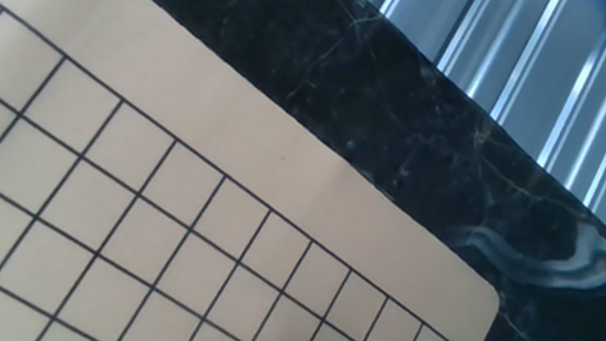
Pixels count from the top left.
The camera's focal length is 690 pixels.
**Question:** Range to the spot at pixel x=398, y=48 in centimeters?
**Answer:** 29.4

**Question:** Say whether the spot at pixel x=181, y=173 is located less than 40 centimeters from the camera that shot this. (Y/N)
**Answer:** Y.

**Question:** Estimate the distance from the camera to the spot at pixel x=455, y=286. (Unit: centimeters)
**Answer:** 31.0

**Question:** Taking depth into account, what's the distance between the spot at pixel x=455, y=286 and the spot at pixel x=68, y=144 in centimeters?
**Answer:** 17.8

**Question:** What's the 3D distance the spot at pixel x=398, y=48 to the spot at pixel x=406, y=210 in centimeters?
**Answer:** 7.0

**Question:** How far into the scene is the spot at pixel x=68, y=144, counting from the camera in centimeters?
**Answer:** 22.7

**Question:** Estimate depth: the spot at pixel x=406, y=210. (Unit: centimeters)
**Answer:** 29.6

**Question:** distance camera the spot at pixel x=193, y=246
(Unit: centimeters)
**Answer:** 24.9

